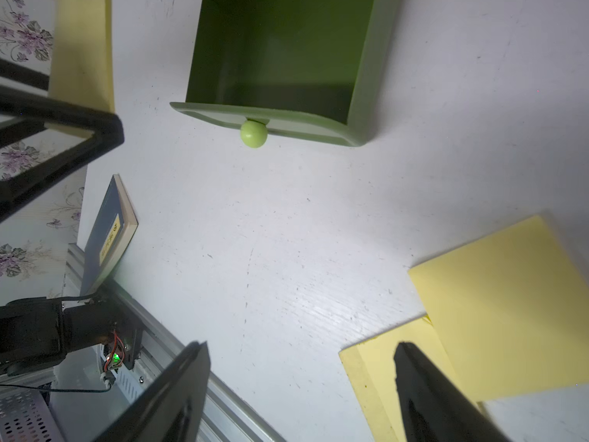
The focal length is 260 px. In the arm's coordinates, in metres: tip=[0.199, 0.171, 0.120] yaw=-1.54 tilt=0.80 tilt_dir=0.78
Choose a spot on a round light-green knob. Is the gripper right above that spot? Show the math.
Round light-green knob: pixel (253, 131)
Where the gripper would land: (389, 296)
Offset right in the picture ~ -0.095 m
Offset up in the picture ~ 0.121 m
Picture right, in the arm's axes = (cos(yaw), sin(yaw)) = (cos(-1.54), sin(-1.54)) = (0.031, -1.000)
Picture up, in the arm's axes = (-sin(yaw), cos(yaw)) = (1.000, 0.031)
Move = offset right * picture right + offset up * picture up = -0.095 * (0.031, -1.000) + 0.121 * (1.000, 0.031) = (0.118, 0.099) m
New position = tip + move = (0.199, 0.171) + (0.118, 0.099) = (0.317, 0.270) m
Distance to move = sqrt(0.118**2 + 0.099**2) = 0.154 m
Lined up (within 0.02 m)? 0.154 >= 0.02, so no
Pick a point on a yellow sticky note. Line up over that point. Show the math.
Yellow sticky note: pixel (526, 331)
Where the gripper would land: (389, 296)
Offset right in the picture ~ 0.075 m
Offset up in the picture ~ -0.007 m
Picture right, in the arm's axes = (cos(yaw), sin(yaw)) = (cos(-1.54), sin(-1.54)) = (0.031, -1.000)
Picture up, in the arm's axes = (-sin(yaw), cos(yaw)) = (1.000, 0.031)
Move = offset right * picture right + offset up * picture up = 0.075 * (0.031, -1.000) + (-0.007) * (1.000, 0.031) = (-0.005, -0.075) m
New position = tip + move = (0.199, 0.171) + (-0.005, -0.075) = (0.194, 0.096) m
Distance to move = sqrt((-0.005)**2 + (-0.075)**2) = 0.075 m
Lined up before moving (within 0.02 m)? 0.075 >= 0.02, so no
